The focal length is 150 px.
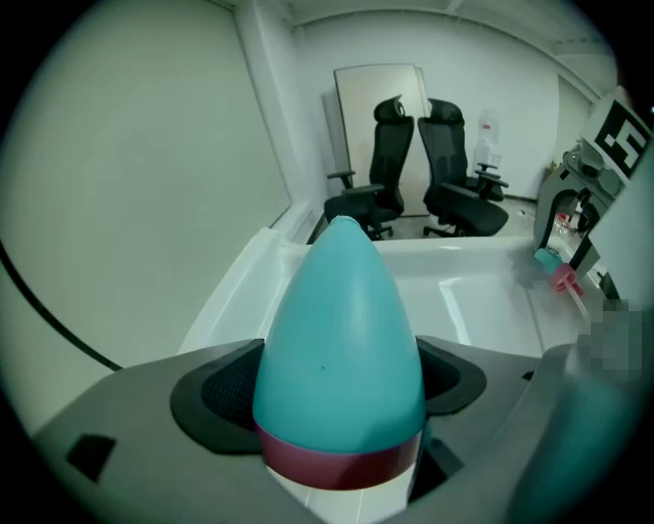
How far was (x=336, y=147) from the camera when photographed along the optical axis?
6.552ft

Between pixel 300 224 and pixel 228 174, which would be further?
pixel 300 224

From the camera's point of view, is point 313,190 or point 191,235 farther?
point 313,190

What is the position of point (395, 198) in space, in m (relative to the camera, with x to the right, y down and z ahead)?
(0.460, -0.463, 1.022)

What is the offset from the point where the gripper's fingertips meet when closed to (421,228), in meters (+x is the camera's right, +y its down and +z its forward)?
(1.030, -0.442, 1.521)

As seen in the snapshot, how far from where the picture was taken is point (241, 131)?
868mm

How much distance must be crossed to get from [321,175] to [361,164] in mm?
622

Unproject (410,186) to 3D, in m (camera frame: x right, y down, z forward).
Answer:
(0.967, -0.935, 1.686)

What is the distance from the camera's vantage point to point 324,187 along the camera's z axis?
2.179m

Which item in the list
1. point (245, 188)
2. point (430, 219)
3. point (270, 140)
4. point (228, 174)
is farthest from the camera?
point (430, 219)

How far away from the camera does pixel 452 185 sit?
73.4 cm

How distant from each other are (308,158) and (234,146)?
3.111 ft

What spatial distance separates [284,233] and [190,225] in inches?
28.43

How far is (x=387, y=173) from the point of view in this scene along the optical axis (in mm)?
997

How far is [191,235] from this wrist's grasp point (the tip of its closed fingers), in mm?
946

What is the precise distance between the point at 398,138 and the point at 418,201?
117.0 centimetres

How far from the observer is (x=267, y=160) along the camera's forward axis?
1.210 meters

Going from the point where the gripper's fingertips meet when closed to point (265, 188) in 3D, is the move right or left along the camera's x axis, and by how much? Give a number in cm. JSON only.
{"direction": "left", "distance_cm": 59.8}

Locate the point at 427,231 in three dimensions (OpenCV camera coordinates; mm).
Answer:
(1026, -326, 1493)

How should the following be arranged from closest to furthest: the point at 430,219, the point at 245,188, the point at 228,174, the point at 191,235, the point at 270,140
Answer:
the point at 191,235 < the point at 228,174 < the point at 245,188 < the point at 270,140 < the point at 430,219

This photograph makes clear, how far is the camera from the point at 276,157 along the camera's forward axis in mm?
1333

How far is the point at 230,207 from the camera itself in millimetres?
896

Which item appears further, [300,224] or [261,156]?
[300,224]

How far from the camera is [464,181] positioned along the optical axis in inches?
40.39

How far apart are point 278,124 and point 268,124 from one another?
4.17 inches

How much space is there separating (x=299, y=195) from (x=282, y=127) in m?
0.725
